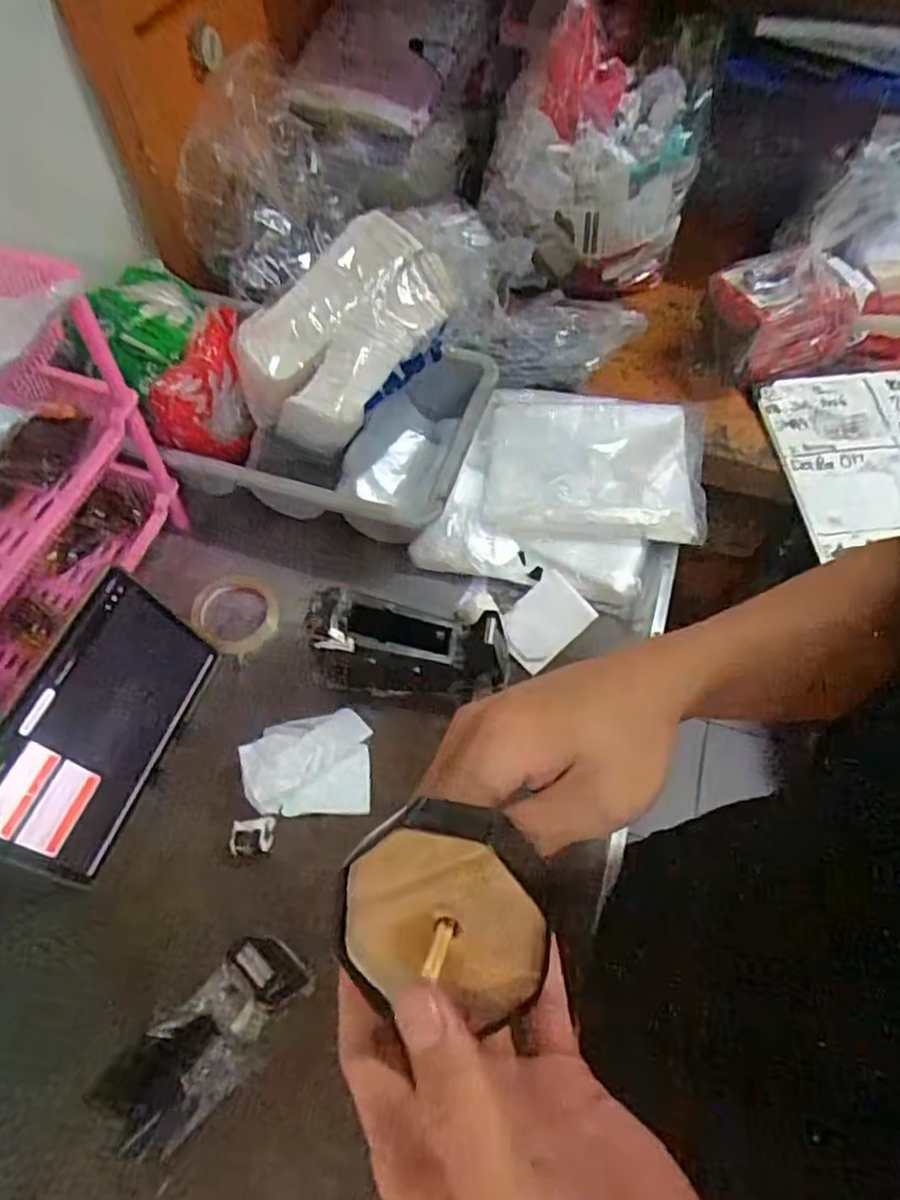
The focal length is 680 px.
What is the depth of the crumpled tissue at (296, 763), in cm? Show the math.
Endpoints: (239, 763), (371, 763)
Actual size ≈ 12.9 cm
Size in pixels = 371 − 239 = 132 px
Depth = focal length × actual size / size in pixels = 680 × 12.9 / 132 = 66.5 cm
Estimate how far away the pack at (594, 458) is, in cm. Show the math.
Endpoints: (485, 462), (702, 472)
Actual size ≈ 27.3 cm
Size in pixels = √((702 − 485)² + (472 − 462)²) = 217 px
Depth = focal length × actual size / size in pixels = 680 × 27.3 / 217 = 85.5 cm
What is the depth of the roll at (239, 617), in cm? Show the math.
Endpoints: (190, 617), (278, 617)
Actual size ≈ 10.3 cm
Size in pixels = 278 − 190 = 88 px
Depth = focal length × actual size / size in pixels = 680 × 10.3 / 88 = 79.6 cm
